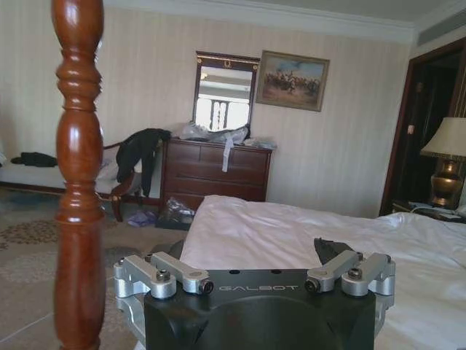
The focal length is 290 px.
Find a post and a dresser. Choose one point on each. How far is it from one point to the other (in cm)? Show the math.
Post: pixel (78, 175), depth ≈ 53.5 cm
Dresser: pixel (215, 171), depth ≈ 314.4 cm
Gap across the image ≈ 11.4 cm
Depth gap = 314.4 − 53.5 = 260.9 cm
Total distance = √(gap across the image² + depth gap²) = √(11.4² + 260.9²) = 261.1 cm
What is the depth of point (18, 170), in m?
2.888
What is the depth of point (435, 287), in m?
0.877
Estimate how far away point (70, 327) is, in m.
0.571
